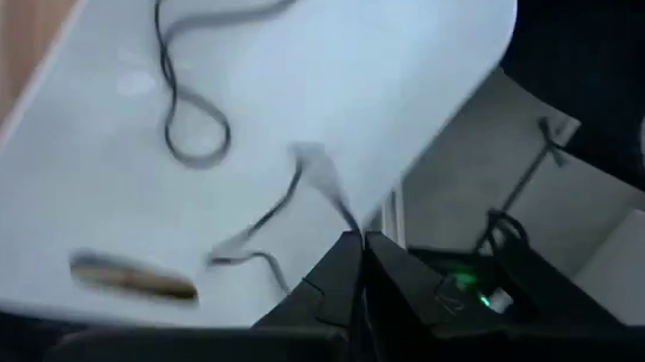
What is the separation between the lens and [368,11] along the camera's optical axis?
0.694 ft

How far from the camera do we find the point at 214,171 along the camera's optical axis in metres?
0.219

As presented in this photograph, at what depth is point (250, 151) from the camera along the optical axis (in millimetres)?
223

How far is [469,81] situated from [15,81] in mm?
197

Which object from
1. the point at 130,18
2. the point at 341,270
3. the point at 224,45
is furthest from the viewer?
the point at 224,45

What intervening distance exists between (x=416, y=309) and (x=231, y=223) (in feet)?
0.602

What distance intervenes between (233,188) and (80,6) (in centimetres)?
11.5

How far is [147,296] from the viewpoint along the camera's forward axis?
0.576 ft

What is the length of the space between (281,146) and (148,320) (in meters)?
0.116

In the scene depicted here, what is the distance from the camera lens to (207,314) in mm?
189

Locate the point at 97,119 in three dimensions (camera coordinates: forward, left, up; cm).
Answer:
(18.3, 10.8, 3.0)

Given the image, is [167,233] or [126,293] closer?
[126,293]

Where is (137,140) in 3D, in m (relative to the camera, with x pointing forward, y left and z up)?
(0.194, 0.094, 0.021)

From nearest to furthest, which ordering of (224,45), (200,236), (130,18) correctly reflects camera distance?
(130,18)
(224,45)
(200,236)

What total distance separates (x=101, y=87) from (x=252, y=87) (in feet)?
0.234

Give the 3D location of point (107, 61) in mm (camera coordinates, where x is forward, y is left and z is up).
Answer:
(173, 98, 54)

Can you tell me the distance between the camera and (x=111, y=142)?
0.623 feet

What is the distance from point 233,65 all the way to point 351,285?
156 mm

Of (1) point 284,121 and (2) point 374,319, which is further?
(1) point 284,121

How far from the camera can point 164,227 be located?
207mm

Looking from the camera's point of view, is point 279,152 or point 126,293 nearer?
point 126,293

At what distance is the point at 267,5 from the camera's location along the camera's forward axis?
0.188 metres

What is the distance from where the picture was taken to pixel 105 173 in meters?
0.193
